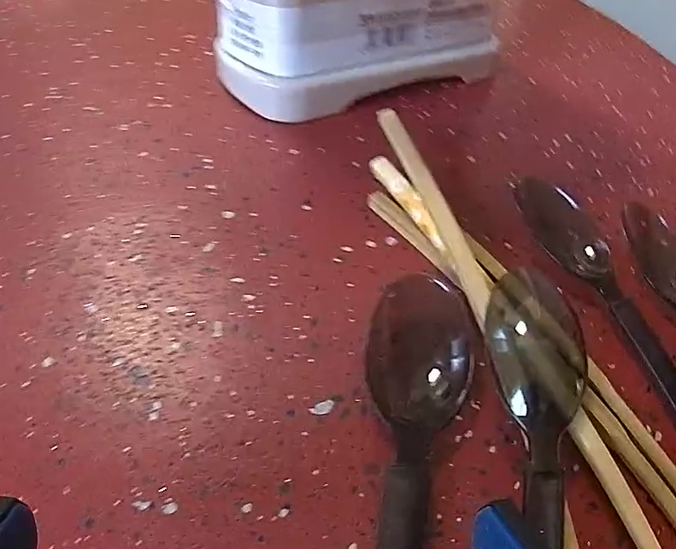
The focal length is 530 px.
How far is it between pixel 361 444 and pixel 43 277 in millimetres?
127

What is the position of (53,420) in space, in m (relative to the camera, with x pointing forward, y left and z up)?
(0.136, 0.084, -0.042)

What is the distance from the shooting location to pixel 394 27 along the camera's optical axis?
22.7 cm

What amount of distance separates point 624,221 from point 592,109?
0.100 meters

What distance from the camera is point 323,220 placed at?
0.196m

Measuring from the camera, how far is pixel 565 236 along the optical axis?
7.24 inches

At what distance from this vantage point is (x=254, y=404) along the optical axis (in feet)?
0.478

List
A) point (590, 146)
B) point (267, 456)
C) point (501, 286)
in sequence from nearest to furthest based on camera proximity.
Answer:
1. point (267, 456)
2. point (501, 286)
3. point (590, 146)

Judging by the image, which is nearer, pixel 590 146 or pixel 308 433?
pixel 308 433

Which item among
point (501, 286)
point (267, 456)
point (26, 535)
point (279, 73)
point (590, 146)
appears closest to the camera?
point (26, 535)

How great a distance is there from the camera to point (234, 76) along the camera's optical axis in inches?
9.40

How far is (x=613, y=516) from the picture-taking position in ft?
0.422

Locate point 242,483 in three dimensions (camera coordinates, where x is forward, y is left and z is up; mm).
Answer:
(130, 25, -55)

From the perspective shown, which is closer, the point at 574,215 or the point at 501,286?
the point at 501,286

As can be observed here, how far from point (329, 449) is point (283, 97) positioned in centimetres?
15.6

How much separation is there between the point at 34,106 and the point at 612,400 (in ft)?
1.006

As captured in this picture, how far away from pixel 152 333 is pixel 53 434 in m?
0.045

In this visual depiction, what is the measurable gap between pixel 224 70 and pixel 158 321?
0.145 m

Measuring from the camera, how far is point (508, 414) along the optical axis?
14.9cm

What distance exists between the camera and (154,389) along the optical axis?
146 millimetres

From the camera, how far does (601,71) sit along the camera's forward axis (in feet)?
1.043

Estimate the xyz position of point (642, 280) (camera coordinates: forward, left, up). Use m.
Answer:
(0.191, -0.125, 0.002)

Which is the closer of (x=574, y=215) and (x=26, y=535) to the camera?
(x=26, y=535)
